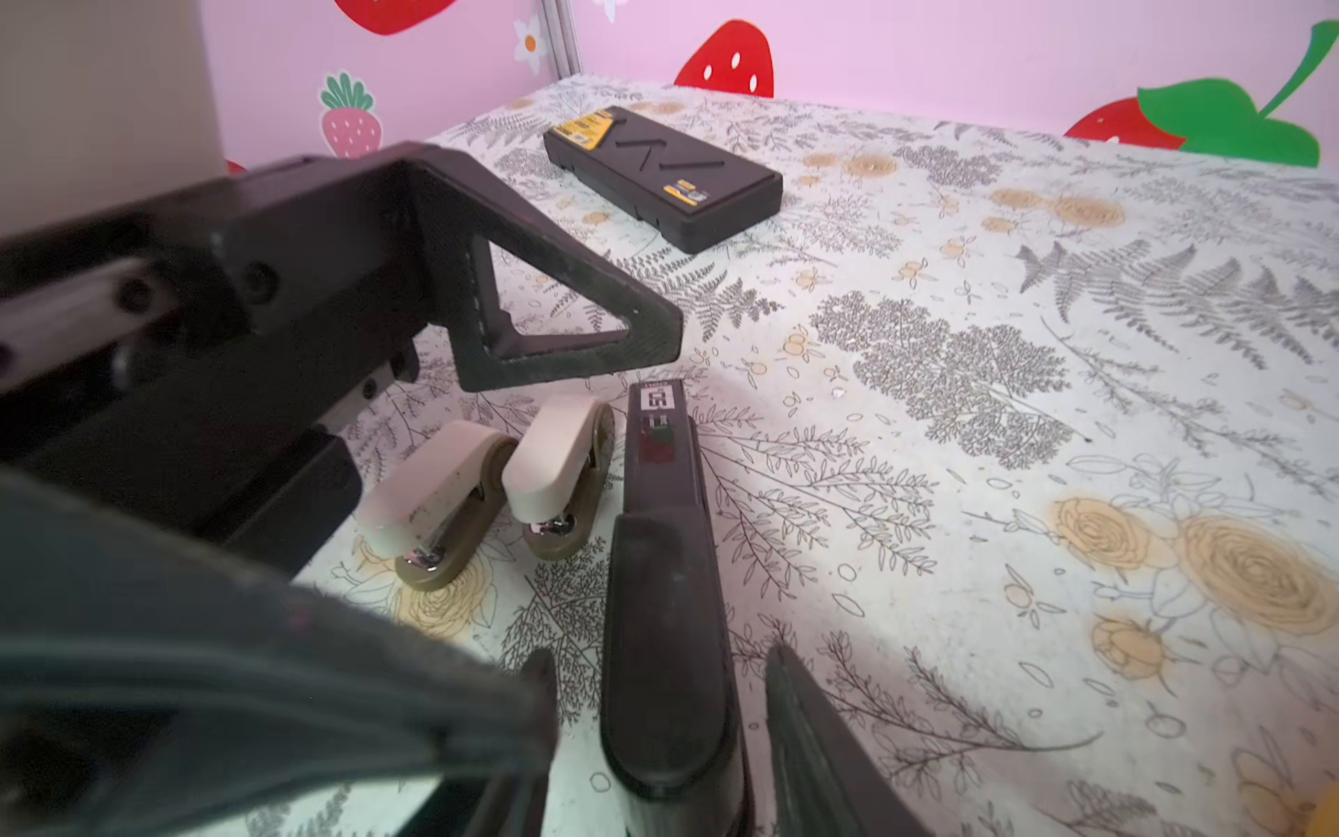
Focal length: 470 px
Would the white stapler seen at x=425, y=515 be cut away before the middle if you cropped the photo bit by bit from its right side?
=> No
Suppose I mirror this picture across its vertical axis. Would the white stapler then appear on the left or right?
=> Right
